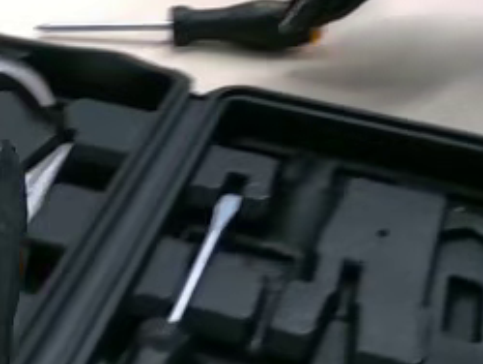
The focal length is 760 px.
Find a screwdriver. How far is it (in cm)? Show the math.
Location: (246, 24)
Endpoints: (39, 26), (279, 26)
Apparent span = 279 - 39 = 240 px
True span ≈ 13.4 cm
Distance from the camera = focal length * true span / apparent span = 760 * 13.4 / 240 = 42.4 cm
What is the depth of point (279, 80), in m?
0.394
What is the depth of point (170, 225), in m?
0.291
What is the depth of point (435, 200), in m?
0.307
